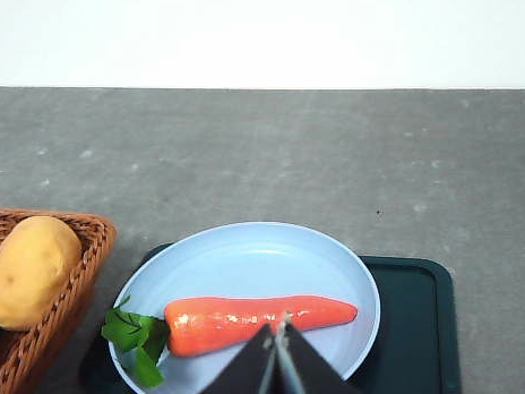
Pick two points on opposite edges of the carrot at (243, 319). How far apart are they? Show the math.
Real size ≈ 13.2 cm
Endpoints: (170, 329), (351, 305)
Size in the image = √((351 - 170)² + (329 - 305)²) = 183 px
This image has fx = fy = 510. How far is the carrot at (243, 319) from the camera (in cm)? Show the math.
Distance = focal length · real size / size in the image = 510 · 13.2 / 183 = 36.8 cm
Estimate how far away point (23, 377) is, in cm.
30.9
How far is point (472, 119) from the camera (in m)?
0.625
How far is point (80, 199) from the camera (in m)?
0.565
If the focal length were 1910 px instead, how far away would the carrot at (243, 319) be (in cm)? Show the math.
Distance = focal length · real size / size in the image = 1910 · 13.2 / 183 = 137.8 cm
